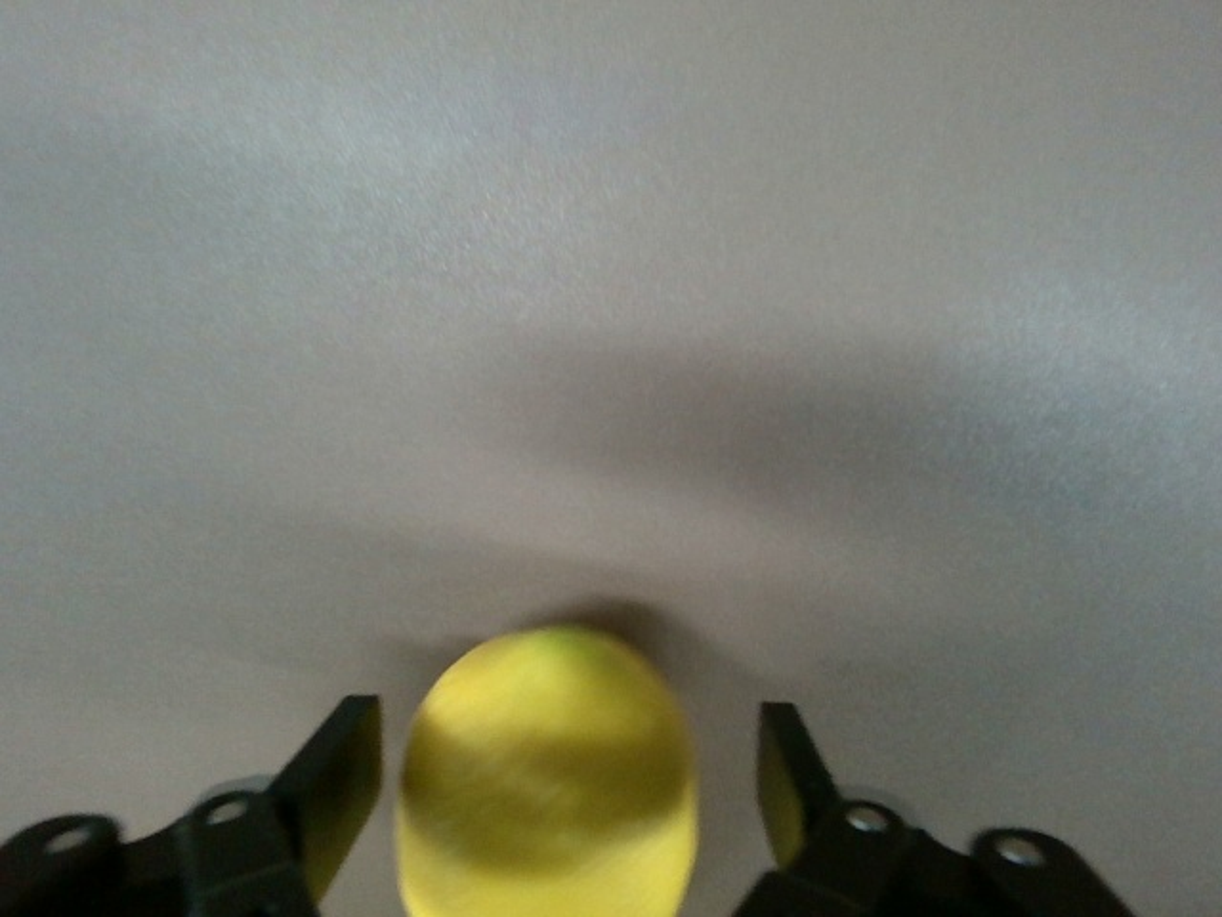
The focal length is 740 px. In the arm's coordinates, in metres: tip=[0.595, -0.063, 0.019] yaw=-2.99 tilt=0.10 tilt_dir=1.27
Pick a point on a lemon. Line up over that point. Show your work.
Lemon: at (548, 774)
Going straight down, the gripper lands at: (570, 746)
Gap right in the image ≈ -0.001 m
Gap up in the image ≈ 0.012 m (as if seen from straight overhead; perspective puts the point's pixel below the landing spot)
Image right, in the arm's axes = (cos(yaw), sin(yaw)) = (cos(-2.99), sin(-2.99)) = (-0.989, -0.151)
Image up, in the arm's axes = (-sin(yaw), cos(yaw)) = (0.151, -0.989)
Move = gap right * image right + gap up * image up = -0.001 * (-0.989, -0.151) + 0.012 * (0.151, -0.989) = (0.003, -0.012) m
New position = tip + move = (0.595, -0.063) + (0.003, -0.012) = (0.598, -0.075) m
Length of the move = sqrt(0.003^2 + (-0.012)^2) = 0.012 m
Lined up before the move (within 0.02 m)? 0.012 < 0.02, so yes
